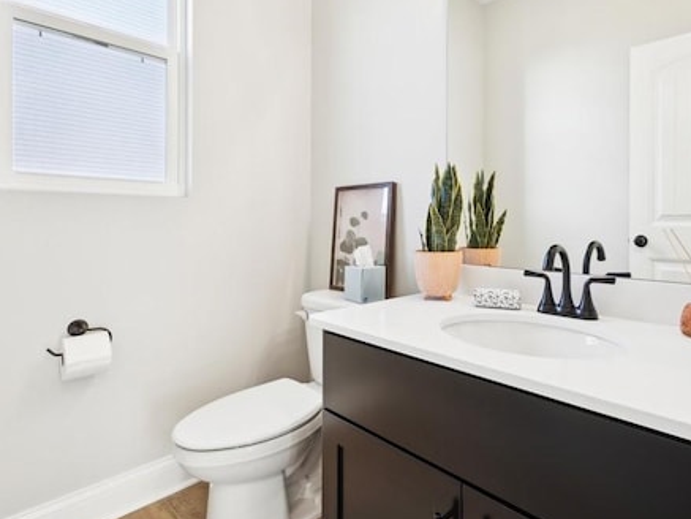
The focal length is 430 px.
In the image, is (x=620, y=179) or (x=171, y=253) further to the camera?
(x=171, y=253)

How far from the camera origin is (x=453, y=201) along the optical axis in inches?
54.6

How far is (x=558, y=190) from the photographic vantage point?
3.84 ft

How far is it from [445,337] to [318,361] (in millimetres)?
917

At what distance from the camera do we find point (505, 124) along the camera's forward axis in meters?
1.30

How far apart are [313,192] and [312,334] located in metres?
0.72

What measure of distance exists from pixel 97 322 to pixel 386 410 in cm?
121

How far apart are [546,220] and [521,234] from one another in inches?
3.9

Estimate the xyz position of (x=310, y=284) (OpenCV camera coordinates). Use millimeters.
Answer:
(-158, 117, 2179)

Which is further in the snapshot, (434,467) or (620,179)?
(620,179)

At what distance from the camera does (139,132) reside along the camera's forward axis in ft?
5.78

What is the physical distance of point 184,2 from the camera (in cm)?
181

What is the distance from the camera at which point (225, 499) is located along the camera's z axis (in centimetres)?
146

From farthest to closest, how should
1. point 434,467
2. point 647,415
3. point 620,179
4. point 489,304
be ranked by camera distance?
1. point 489,304
2. point 620,179
3. point 434,467
4. point 647,415

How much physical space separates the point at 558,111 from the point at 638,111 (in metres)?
0.22

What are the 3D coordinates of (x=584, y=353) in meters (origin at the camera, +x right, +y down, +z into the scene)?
(0.57, 0.23, 0.97)

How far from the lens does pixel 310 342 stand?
1.81 m

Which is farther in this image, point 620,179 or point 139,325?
point 139,325

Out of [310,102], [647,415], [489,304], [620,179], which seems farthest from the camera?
[310,102]

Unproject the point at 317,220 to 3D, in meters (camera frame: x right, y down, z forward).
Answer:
(-0.13, -0.19, 2.13)

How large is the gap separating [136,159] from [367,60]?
995 millimetres

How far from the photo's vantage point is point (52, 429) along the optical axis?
5.35ft

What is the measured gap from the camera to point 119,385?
68.4 inches
